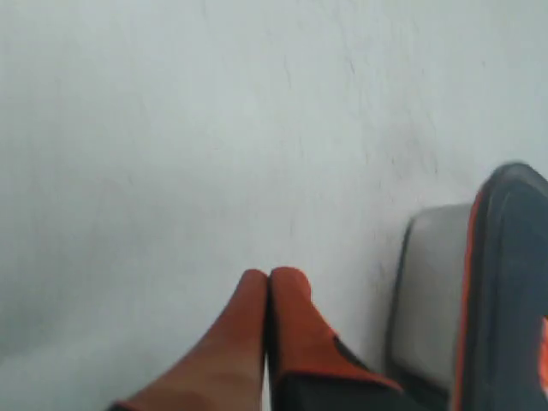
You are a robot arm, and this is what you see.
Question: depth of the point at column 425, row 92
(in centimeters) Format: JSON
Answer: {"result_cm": 31.5}

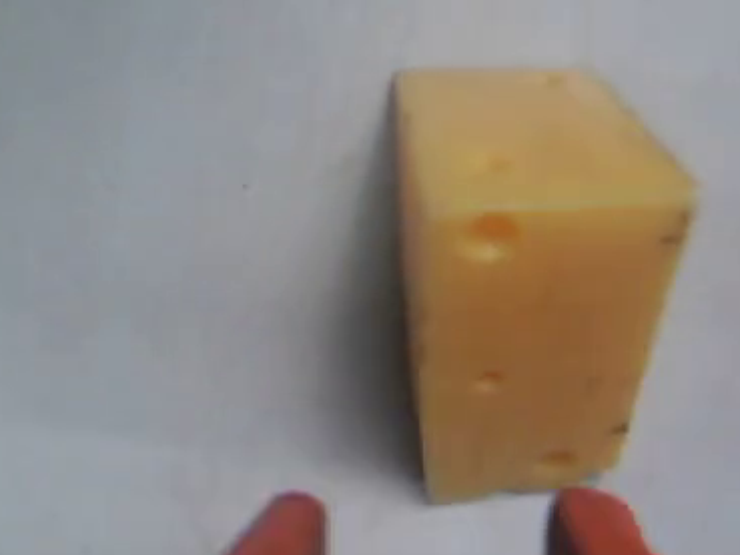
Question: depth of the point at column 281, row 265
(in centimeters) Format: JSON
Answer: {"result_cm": 16.5}

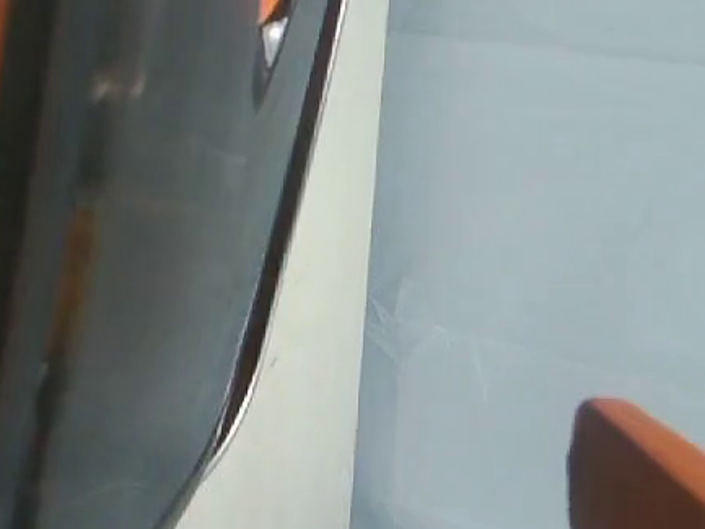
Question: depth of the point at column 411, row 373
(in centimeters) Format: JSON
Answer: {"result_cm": 71.7}

